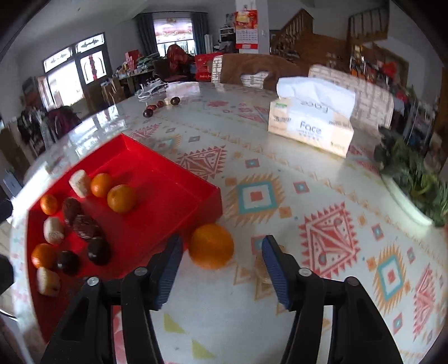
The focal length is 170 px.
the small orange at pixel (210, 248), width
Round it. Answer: 3 cm
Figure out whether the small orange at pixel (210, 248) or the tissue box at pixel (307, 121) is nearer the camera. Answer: The small orange
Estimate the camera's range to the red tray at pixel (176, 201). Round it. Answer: 18 cm
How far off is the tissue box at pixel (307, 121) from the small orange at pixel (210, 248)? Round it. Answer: 23 cm
